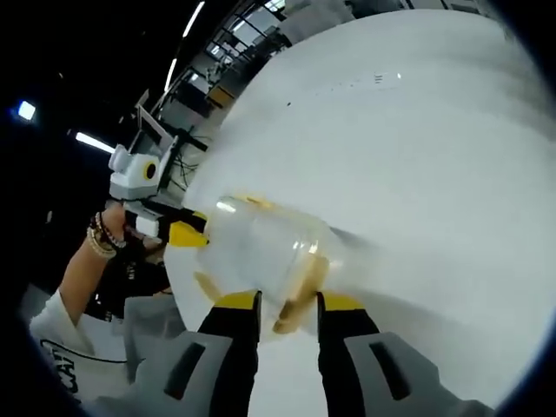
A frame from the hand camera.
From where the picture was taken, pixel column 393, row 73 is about 20.2 centimetres away.
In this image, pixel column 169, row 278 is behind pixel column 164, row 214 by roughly 29.6 centimetres.
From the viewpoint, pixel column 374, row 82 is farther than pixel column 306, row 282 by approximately 11.2 centimetres.
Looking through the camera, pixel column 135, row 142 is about 396.0 centimetres away.
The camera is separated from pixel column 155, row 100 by 389.8 centimetres.
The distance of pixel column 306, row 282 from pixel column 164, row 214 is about 21.9 centimetres.
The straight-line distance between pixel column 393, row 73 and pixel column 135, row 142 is 631.9 centimetres.
